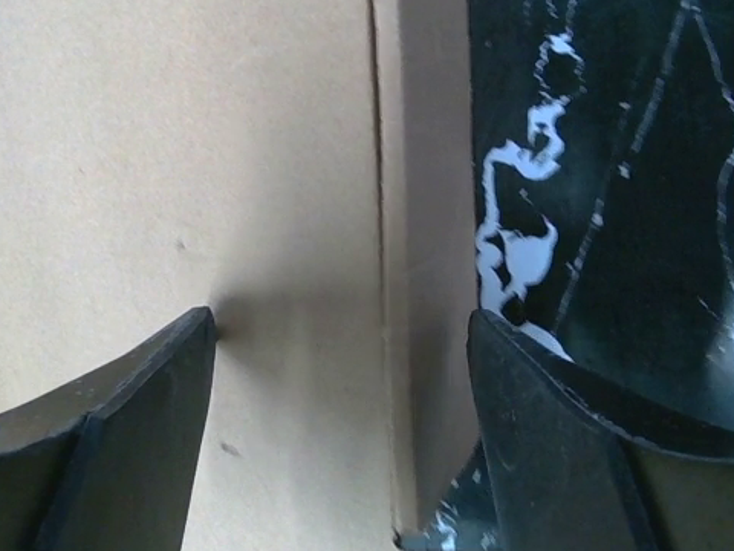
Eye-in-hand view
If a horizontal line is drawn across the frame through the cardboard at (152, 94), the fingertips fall below it.
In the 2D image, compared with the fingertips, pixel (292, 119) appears higher.
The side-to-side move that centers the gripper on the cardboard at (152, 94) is 4.7 centimetres left.
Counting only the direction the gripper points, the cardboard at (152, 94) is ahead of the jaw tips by 4.5 centimetres.
